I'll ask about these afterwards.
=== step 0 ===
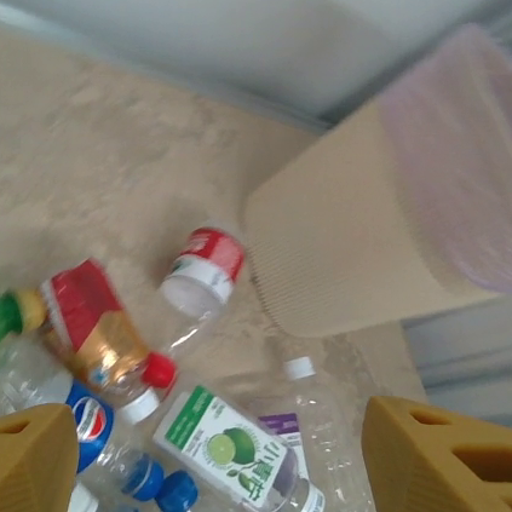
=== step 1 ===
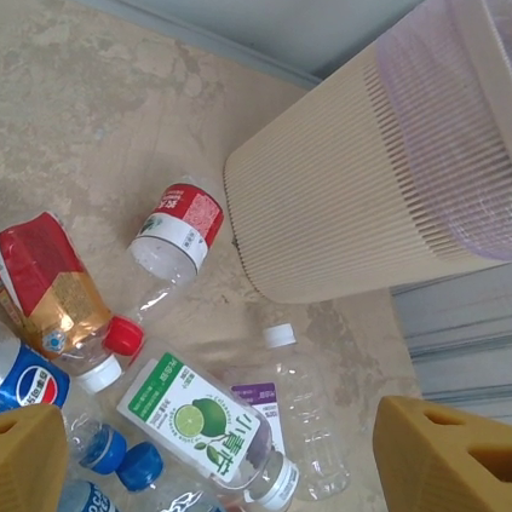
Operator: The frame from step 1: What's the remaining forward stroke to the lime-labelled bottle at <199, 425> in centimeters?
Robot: 18.7
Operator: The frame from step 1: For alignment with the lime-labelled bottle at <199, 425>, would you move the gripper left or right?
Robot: left
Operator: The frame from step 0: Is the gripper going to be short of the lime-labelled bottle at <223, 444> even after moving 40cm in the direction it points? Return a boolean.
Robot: False
